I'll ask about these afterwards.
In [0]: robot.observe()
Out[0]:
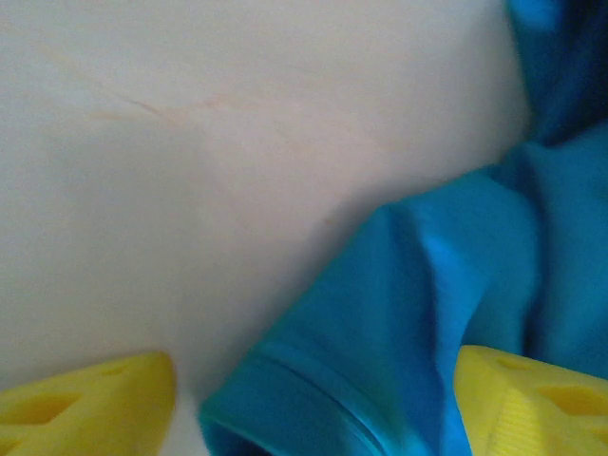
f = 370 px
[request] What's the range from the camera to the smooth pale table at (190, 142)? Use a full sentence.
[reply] In this image, the depth of the smooth pale table at (190, 142) is roughly 85 mm.
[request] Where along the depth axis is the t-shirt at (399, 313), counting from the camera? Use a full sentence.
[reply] The camera is separated from the t-shirt at (399, 313) by 92 mm.
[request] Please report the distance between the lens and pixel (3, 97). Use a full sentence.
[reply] Measured from the camera, pixel (3, 97) is 71 mm away.
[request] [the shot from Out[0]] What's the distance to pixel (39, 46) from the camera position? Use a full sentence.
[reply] The camera is separated from pixel (39, 46) by 72 mm.
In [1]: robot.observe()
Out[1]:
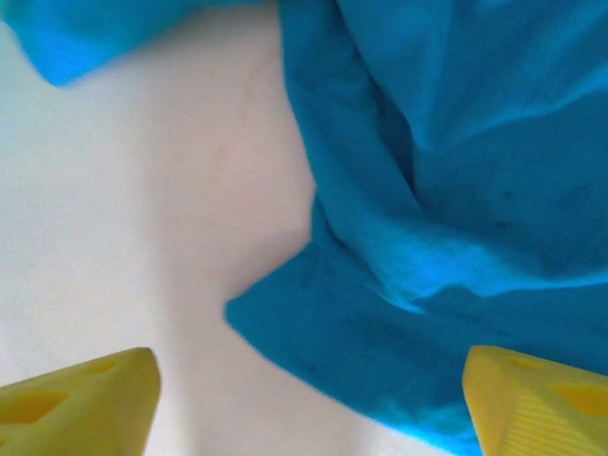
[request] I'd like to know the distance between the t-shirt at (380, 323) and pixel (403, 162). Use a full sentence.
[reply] The direct distance between the t-shirt at (380, 323) and pixel (403, 162) works out to 83 mm.
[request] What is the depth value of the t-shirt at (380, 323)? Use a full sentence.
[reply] The t-shirt at (380, 323) is at a depth of 196 mm.
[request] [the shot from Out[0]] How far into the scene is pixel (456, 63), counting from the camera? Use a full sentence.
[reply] The range from the camera to pixel (456, 63) is 112 mm.
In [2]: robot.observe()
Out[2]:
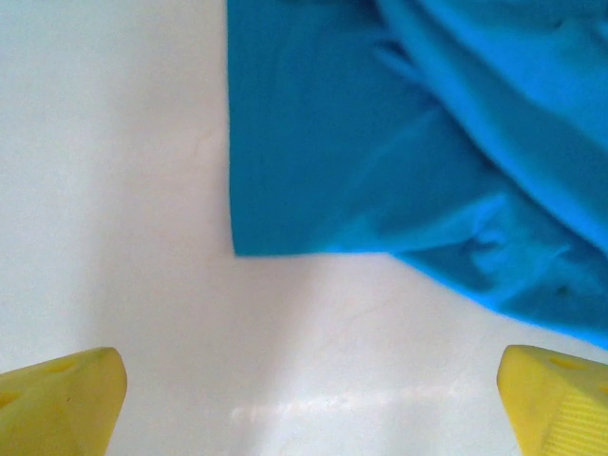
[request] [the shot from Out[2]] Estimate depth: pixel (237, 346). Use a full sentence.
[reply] Measured from the camera, pixel (237, 346) is 242 mm away.
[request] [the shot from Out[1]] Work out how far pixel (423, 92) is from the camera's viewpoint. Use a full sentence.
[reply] In camera coordinates, pixel (423, 92) has a depth of 169 mm.
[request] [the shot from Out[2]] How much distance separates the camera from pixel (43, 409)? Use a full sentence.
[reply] From the lens, pixel (43, 409) is about 68 mm away.
